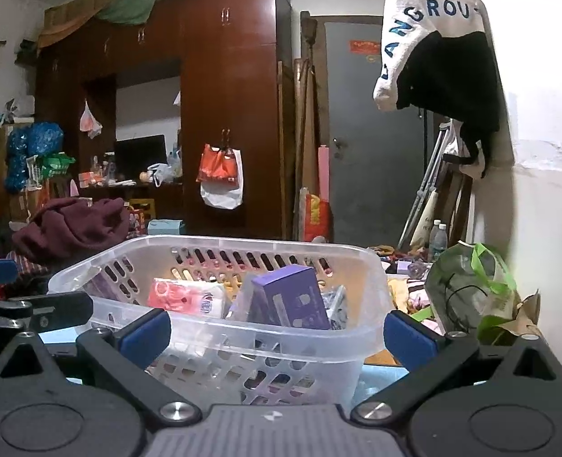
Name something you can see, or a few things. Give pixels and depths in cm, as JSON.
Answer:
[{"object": "dark wardrobe", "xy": [228, 112], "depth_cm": 234.1}, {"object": "green bag", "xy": [472, 288], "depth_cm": 83.9}, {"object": "purple box", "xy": [296, 297], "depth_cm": 22.7}, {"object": "pink packet", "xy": [183, 297], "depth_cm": 30.6}]

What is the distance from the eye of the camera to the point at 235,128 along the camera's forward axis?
2.36m

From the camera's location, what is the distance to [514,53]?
0.79m

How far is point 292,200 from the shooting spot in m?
2.57

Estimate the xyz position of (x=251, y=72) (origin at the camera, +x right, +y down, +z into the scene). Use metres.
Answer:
(-0.211, -1.126, 2.241)

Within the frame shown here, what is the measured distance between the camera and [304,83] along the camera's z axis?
2.56 meters

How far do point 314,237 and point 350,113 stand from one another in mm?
1006

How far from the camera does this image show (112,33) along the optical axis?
2.39 metres

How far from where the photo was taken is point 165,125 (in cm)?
294.9

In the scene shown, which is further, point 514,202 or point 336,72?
point 336,72

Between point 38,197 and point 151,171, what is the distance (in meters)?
1.12

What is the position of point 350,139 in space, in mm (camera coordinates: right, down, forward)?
(539, -694, 2514)

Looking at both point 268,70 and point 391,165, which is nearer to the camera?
point 268,70

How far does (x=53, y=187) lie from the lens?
2516 mm

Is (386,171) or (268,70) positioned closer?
(268,70)

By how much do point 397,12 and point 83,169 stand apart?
2926mm

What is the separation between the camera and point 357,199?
259.9 centimetres

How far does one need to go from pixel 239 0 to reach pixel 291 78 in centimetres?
76.2
